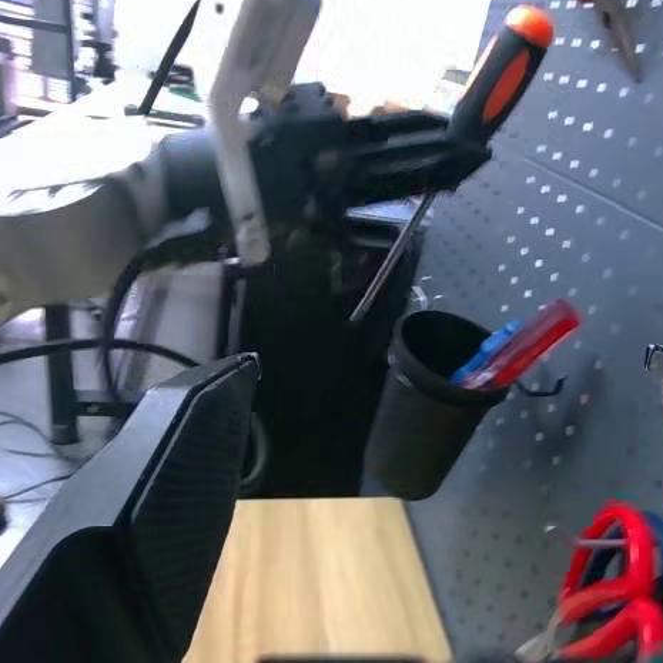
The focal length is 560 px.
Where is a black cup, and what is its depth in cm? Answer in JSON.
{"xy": [425, 399], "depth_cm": 35.7}
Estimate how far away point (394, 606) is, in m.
0.500
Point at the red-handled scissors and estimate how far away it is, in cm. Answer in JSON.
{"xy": [626, 576], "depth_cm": 23.9}
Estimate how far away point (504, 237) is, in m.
0.448
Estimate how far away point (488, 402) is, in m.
0.361
